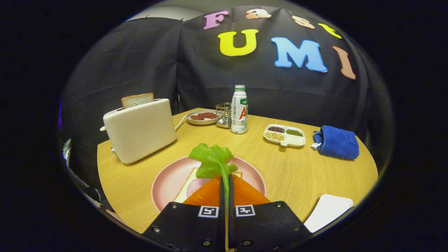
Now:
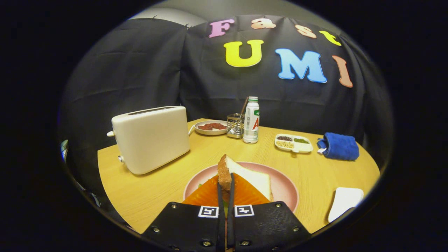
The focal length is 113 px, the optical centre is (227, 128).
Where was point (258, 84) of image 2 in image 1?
[253, 73]
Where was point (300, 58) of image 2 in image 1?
[298, 47]
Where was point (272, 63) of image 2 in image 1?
[268, 52]
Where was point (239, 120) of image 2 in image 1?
[229, 109]
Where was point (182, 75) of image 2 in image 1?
[178, 67]
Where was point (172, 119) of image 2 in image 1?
[157, 112]
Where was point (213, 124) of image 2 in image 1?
[206, 114]
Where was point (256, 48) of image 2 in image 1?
[250, 37]
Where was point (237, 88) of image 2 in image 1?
[232, 77]
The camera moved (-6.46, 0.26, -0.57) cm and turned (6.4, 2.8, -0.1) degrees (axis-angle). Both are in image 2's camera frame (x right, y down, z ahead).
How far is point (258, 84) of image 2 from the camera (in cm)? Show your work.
In image 1: (253, 73)
Lens distortion: too large to triangulate
Estimated depth ≈ 60.8 cm
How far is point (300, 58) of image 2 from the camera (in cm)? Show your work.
In image 1: (298, 47)
Lens distortion: too large to triangulate
Estimated depth ≈ 44.3 cm
